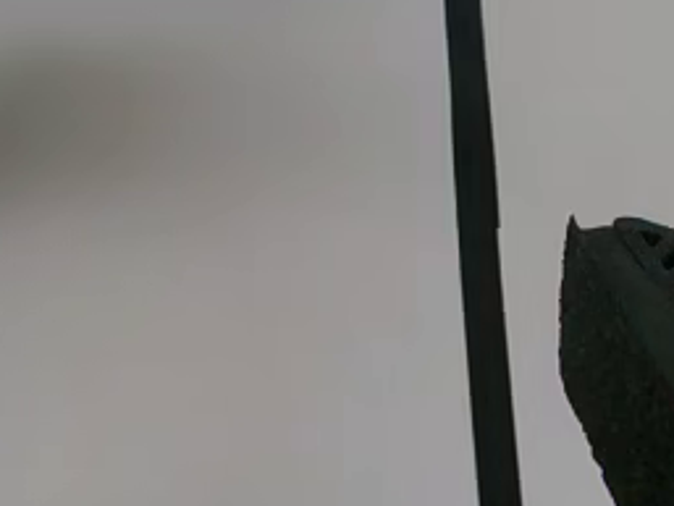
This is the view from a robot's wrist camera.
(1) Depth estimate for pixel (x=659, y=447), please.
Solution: 0.090 metres.
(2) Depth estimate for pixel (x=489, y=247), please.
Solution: 0.471 metres.
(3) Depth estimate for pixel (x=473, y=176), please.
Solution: 0.483 metres.
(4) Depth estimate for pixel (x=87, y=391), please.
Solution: 0.431 metres.
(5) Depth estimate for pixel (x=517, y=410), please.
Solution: 0.444 metres.
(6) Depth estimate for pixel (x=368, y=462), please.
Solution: 0.431 metres.
